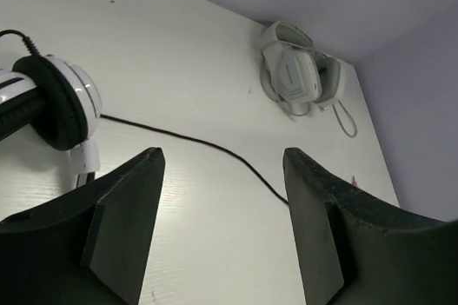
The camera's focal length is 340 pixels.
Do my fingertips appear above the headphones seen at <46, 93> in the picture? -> No.
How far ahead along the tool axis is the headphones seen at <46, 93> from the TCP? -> Close to 12.8 cm.
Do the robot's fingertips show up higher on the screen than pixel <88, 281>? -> Yes.
